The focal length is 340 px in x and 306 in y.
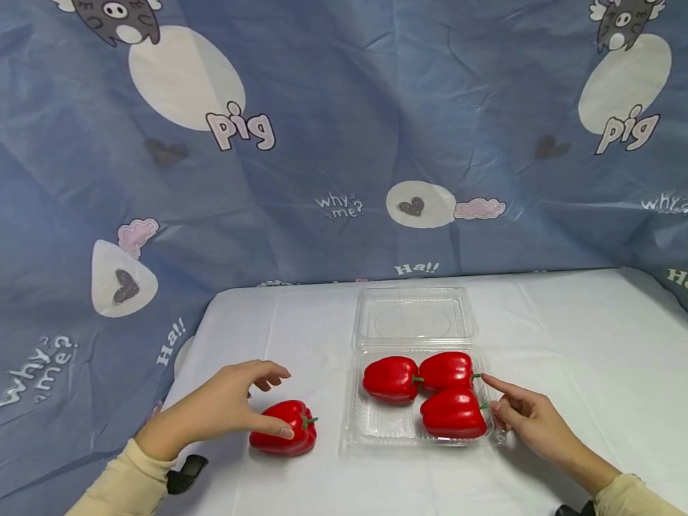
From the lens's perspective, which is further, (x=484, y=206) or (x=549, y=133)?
(x=484, y=206)

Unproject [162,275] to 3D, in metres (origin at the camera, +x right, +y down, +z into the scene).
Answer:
(-0.306, 0.032, 0.622)

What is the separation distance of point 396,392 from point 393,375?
28mm

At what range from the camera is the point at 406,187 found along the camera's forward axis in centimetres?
56.2

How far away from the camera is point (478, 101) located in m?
0.46

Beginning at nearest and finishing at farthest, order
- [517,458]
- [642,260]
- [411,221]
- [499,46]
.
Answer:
[499,46]
[517,458]
[411,221]
[642,260]

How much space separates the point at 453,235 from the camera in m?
0.65

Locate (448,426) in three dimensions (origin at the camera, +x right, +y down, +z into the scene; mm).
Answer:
(146, 262, 465)

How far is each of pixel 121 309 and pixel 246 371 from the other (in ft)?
0.65

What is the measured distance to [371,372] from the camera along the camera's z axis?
0.56 m

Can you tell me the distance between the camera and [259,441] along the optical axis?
49.4cm

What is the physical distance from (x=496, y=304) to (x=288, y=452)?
0.48 metres

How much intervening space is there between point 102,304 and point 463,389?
0.50 m

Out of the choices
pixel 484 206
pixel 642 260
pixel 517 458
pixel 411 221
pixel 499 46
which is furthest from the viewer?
pixel 642 260

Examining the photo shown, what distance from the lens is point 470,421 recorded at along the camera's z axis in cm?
46.0

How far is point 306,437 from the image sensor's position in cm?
49.8

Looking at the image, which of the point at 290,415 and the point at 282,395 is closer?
the point at 290,415

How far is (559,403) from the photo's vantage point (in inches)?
20.63

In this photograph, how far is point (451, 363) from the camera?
0.53 m

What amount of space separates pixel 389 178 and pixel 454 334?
1.158ft

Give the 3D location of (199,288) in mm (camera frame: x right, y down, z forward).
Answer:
(-292, 70, 740)

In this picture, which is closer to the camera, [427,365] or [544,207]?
[427,365]

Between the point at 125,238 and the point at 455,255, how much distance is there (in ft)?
1.92
